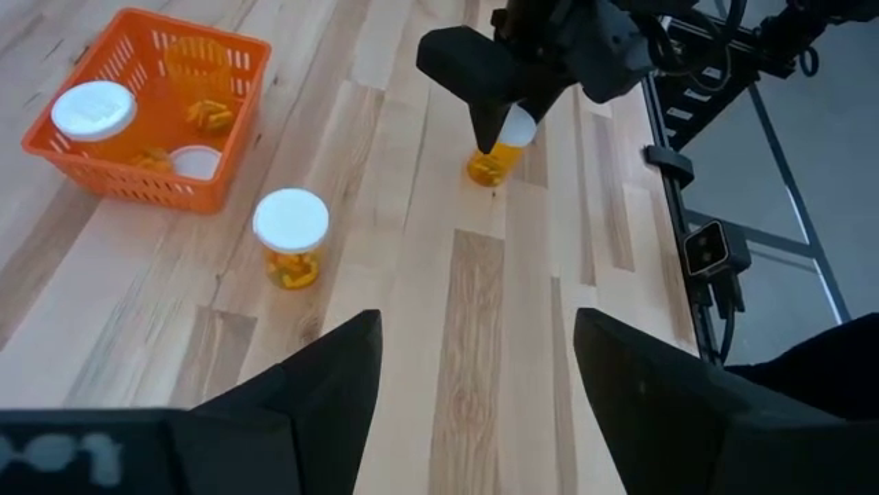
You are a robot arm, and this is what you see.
Is the round white cap at (519, 125) the wrong answer to 'which is more to the left in this image, the round white cap at (519, 125) or the pill bottle at (291, 217)?'
[1] yes
[2] no
1
If the arm reached for the image centre instead of the pill bottle at (291, 217), which way would it need to shift to reach the pill bottle at (291, 217), left or right?
[1] right
[2] left
2
Measuring distance in pixels from the image's bottom edge, which of the pill bottle at (291, 217) or the round white cap at (519, 125) is closer?
[1] the round white cap
[2] the pill bottle
2
If your eyes travel up the frame, which of the pill bottle at (291, 217) or the round white cap at (519, 125) is the final one they meet?
[1] the round white cap
[2] the pill bottle
1
